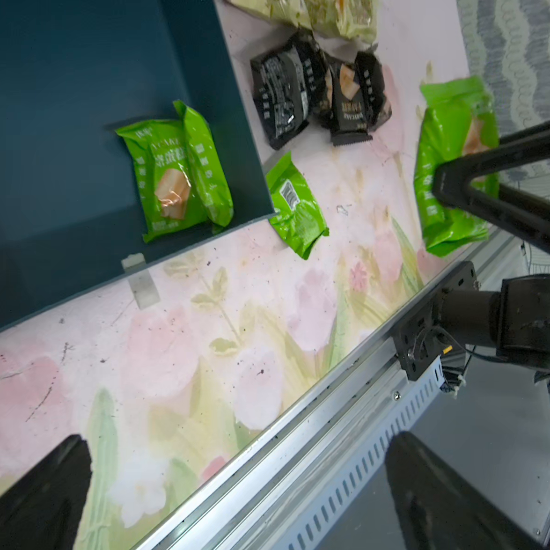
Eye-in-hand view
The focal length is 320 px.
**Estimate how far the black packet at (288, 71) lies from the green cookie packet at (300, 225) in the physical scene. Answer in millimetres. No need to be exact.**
Measured point to point, the green cookie packet at (300, 225) and the black packet at (288, 71) are 115 mm apart.

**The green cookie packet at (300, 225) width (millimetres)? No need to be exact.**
The estimated width of the green cookie packet at (300, 225) is 43 mm.

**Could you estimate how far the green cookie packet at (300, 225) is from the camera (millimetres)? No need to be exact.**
The depth of the green cookie packet at (300, 225) is 274 mm.

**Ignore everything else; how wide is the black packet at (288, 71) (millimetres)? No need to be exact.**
The breadth of the black packet at (288, 71) is about 71 mm.

